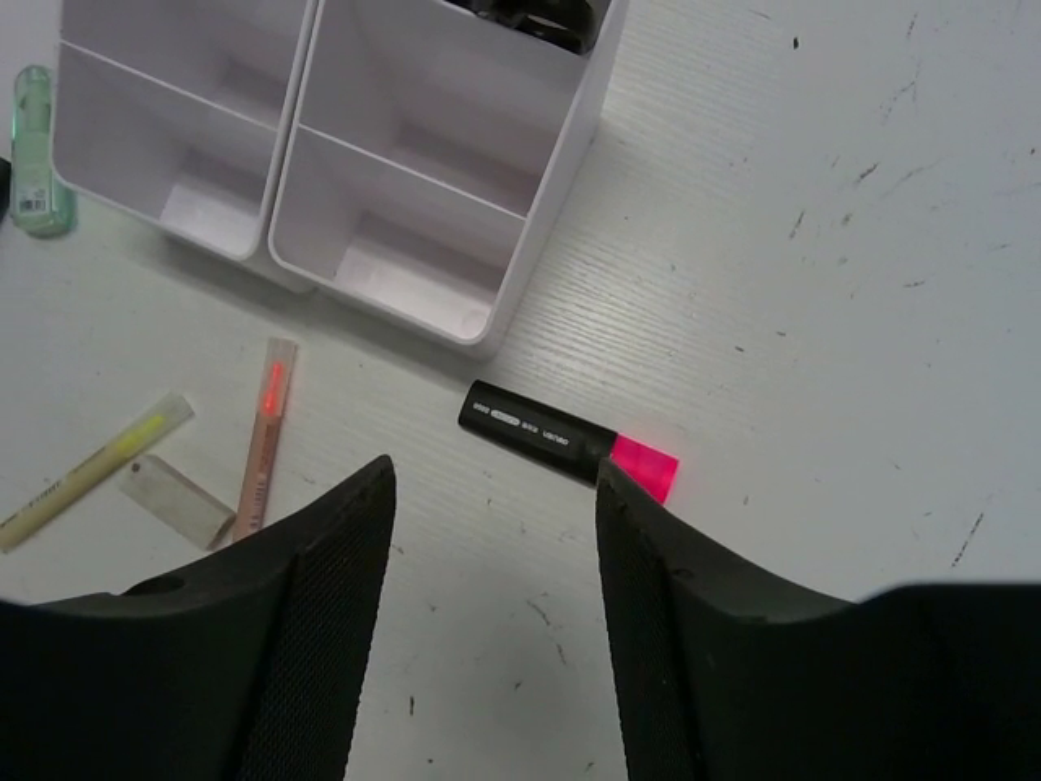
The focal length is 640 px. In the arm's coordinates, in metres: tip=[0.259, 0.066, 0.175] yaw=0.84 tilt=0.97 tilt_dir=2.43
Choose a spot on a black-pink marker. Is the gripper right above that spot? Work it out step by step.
Black-pink marker: pixel (547, 435)
Spot straight below the gripper: (518, 462)
Error right in the image ≈ 0.014 m
Error up in the image ≈ 0.013 m
Image right, in the arm's axes = (cos(yaw), sin(yaw)) = (cos(0.84), sin(0.84)) = (0.667, 0.745)
Image up, in the arm's axes = (-sin(yaw), cos(yaw)) = (-0.745, 0.667)
Move = error right × image right + error up × image up = 0.014 × (0.667, 0.745) + 0.013 × (-0.745, 0.667) = (0.000, 0.019) m
New position = tip + move = (0.259, 0.066) + (0.000, 0.019) = (0.259, 0.085) m
Distance to move = √(0.000² + 0.019²) = 0.019 m
Lined up (within 0.02 m)? 0.019 < 0.02, so yes
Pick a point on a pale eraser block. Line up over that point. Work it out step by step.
Pale eraser block: pixel (153, 484)
Spot straight below the gripper: (518, 462)
Error right in the image ≈ -0.177 m
Error up in the image ≈ -0.012 m
Image right, in the arm's axes = (cos(yaw), sin(yaw)) = (cos(0.84), sin(0.84)) = (0.667, 0.745)
Image up, in the arm's axes = (-sin(yaw), cos(yaw)) = (-0.745, 0.667)
Move = error right × image right + error up × image up = -0.177 × (0.667, 0.745) + (-0.012) × (-0.745, 0.667) = (-0.109, -0.140) m
New position = tip + move = (0.259, 0.066) + (-0.109, -0.140) = (0.150, -0.074) m
Distance to move = √((-0.109)² + (-0.140)²) = 0.177 m
Lined up to begin with (within 0.02 m)? 0.177 ≥ 0.02, so no
